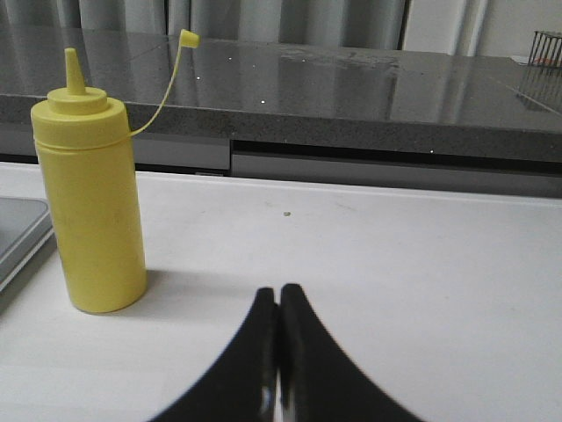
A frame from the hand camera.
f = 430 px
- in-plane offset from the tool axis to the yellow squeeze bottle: Left 5.2 in / up 0.5 in.
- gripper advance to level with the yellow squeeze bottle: 7.2 in.
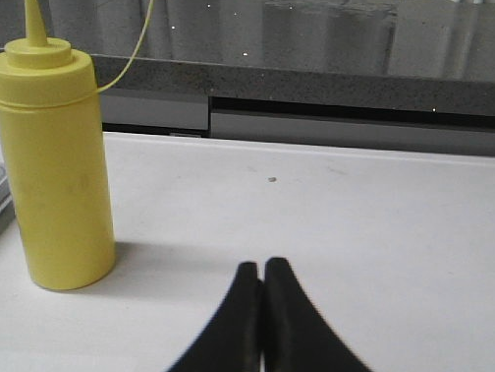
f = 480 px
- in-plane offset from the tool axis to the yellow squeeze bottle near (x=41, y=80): Left 5.2 in / up 0.7 in.
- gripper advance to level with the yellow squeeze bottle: 7.2 in.
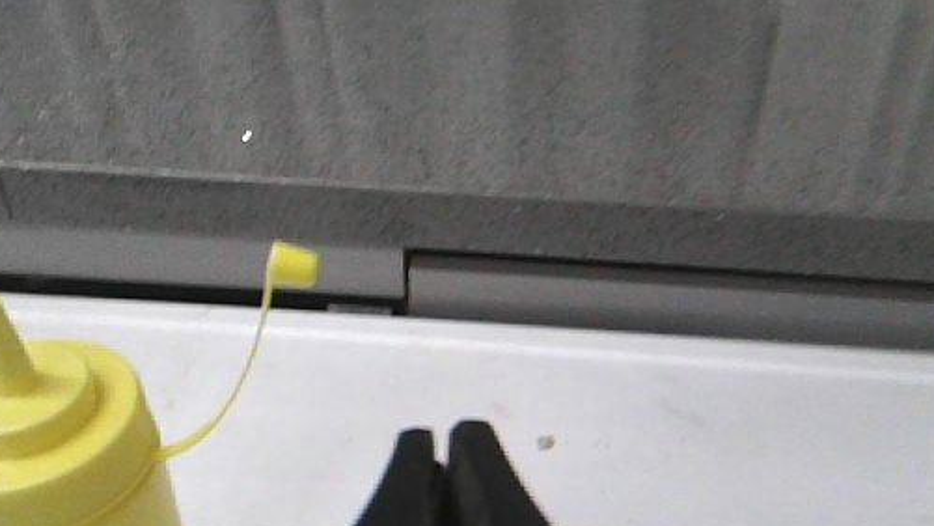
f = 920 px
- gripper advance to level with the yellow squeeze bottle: 4.0 in.
